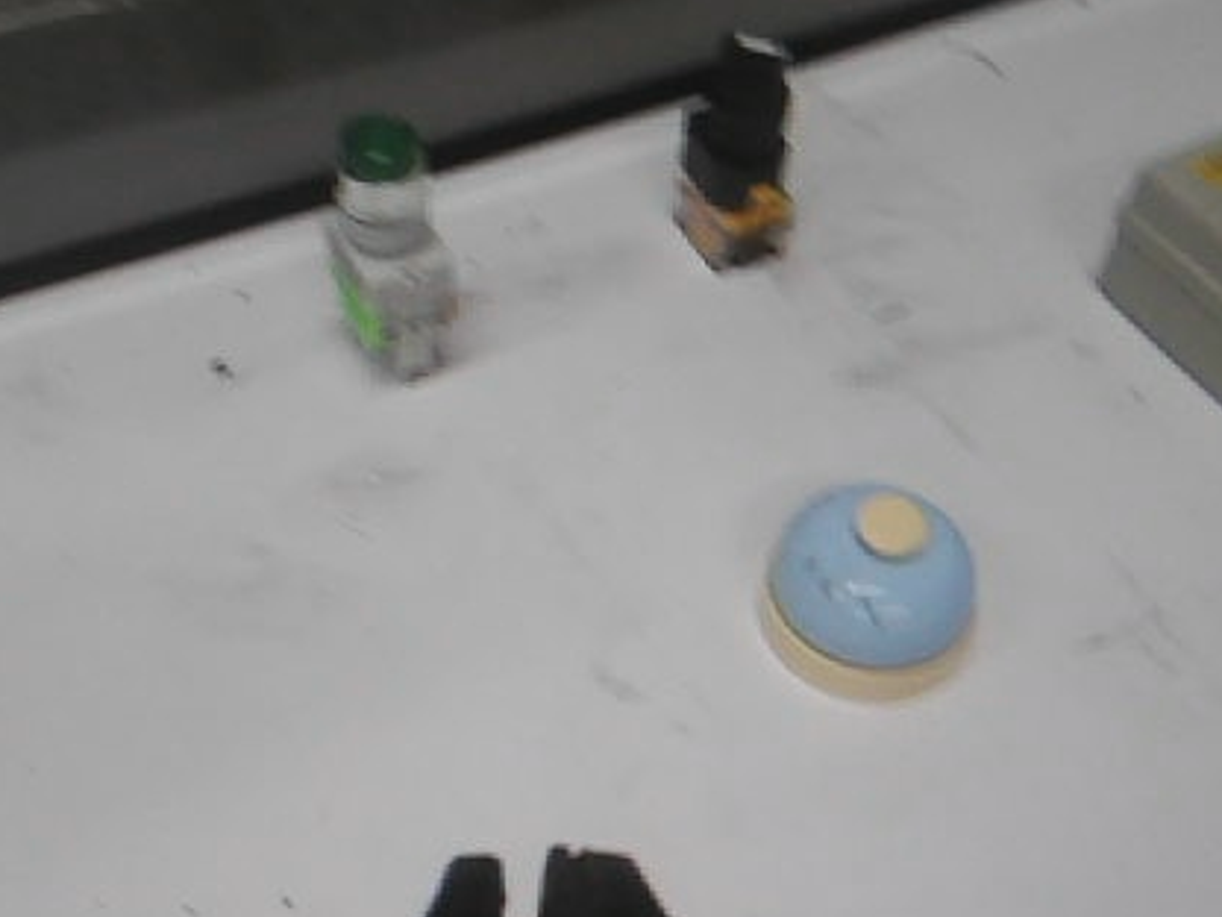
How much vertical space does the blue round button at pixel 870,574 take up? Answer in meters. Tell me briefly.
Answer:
It's 0.043 m tall.
